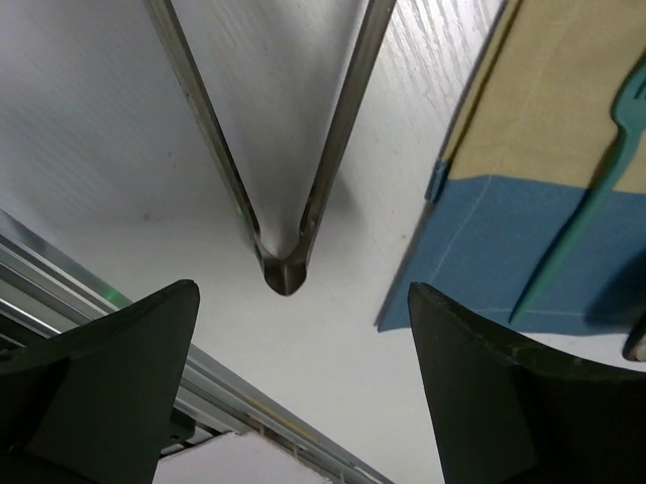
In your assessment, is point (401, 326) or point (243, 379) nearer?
point (401, 326)

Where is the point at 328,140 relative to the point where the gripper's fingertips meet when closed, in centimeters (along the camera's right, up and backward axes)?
(1.1, 5.9, -0.9)

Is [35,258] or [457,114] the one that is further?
[35,258]

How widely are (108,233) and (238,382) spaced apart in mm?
139

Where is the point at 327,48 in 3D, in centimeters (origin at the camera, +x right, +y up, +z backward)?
(0.4, 6.8, -13.7)

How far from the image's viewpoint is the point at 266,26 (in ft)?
0.43

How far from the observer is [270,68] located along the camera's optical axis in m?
0.14

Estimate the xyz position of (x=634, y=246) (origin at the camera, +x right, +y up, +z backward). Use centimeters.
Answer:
(17.2, 0.0, -21.2)

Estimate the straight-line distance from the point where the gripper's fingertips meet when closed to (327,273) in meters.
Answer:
0.06

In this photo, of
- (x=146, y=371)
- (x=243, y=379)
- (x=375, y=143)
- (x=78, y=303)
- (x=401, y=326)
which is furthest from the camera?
(x=243, y=379)

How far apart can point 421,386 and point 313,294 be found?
0.13 meters

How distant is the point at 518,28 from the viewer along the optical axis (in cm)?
13.6

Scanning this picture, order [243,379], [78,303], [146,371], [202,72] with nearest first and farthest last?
1. [146,371]
2. [202,72]
3. [78,303]
4. [243,379]

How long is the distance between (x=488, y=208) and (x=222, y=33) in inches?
5.36

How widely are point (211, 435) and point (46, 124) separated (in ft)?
0.84

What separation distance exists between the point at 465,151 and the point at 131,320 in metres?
0.14

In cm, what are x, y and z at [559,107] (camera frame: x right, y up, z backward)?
(9.7, 5.5, -15.6)

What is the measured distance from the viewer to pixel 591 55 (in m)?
0.14

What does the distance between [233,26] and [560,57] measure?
0.12 m

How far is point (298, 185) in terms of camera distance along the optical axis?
0.17 metres

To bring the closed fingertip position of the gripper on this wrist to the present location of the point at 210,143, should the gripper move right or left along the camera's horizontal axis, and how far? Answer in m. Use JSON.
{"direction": "left", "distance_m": 0.036}

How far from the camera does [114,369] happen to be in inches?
3.63

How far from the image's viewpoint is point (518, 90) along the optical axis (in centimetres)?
15.0

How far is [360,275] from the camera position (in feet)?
0.69

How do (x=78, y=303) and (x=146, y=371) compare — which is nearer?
(x=146, y=371)

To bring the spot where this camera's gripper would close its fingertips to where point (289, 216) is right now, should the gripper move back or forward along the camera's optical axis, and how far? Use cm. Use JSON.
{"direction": "forward", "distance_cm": 3.2}

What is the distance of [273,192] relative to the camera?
6.78 inches
